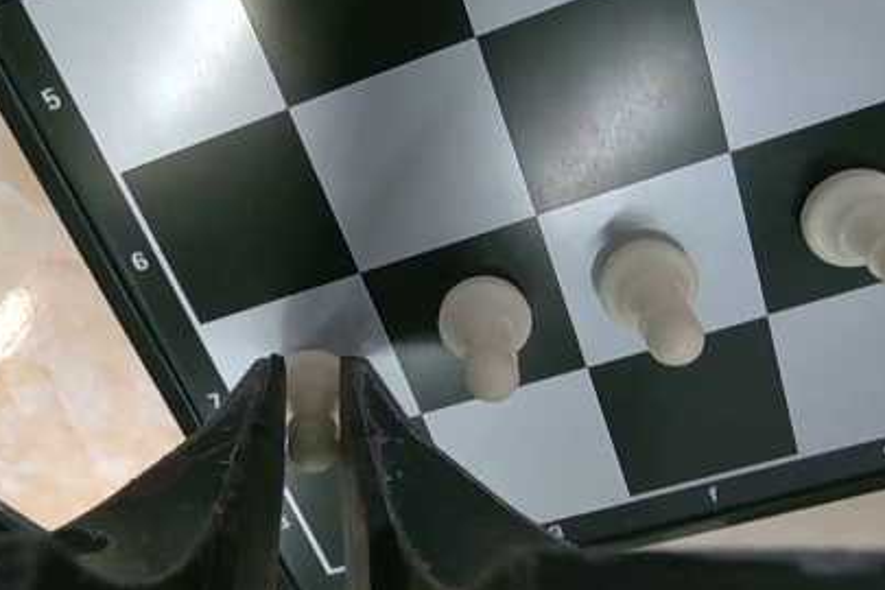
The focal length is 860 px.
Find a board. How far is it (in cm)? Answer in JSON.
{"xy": [357, 164], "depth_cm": 14.1}
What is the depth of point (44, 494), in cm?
20.1
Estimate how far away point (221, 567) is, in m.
0.067
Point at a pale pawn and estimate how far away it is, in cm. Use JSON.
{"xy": [315, 400], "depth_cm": 14.7}
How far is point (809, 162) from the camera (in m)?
0.134
